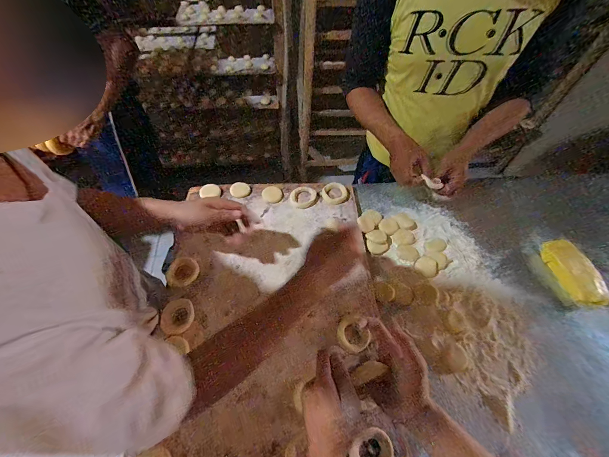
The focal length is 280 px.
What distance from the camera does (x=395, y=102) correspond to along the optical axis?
29.77 inches

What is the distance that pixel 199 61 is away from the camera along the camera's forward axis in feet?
4.70

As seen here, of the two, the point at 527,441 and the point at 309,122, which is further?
the point at 309,122

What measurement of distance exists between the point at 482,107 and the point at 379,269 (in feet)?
1.75

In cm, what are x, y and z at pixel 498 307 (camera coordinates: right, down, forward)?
(41.0, 16.8, 58.5)

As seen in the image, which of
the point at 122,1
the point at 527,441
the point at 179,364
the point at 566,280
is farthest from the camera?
the point at 122,1

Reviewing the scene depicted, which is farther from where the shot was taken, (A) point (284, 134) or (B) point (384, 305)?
(A) point (284, 134)

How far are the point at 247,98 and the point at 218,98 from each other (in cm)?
15.8

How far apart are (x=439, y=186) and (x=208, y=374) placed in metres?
0.64

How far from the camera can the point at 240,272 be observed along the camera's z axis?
0.60 m

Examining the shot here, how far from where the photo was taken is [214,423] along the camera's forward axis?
17.43 inches

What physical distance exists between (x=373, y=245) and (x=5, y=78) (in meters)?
1.04

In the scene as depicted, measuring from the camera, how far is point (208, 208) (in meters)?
0.52

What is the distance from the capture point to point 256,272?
1.948 feet

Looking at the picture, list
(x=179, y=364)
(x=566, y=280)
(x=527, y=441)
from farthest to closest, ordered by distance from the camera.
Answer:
(x=566, y=280)
(x=527, y=441)
(x=179, y=364)

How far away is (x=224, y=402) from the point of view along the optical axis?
18.18 inches

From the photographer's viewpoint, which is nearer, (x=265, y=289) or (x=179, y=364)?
(x=179, y=364)

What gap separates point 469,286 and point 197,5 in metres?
1.49

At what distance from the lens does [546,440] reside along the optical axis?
17.87 inches

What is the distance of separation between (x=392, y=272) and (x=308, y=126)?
4.024ft

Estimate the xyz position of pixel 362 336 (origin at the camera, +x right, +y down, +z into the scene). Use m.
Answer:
(0.110, 0.205, 0.526)

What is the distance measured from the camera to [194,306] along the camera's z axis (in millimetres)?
545

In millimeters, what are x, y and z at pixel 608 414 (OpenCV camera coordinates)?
(529, 324, 482)
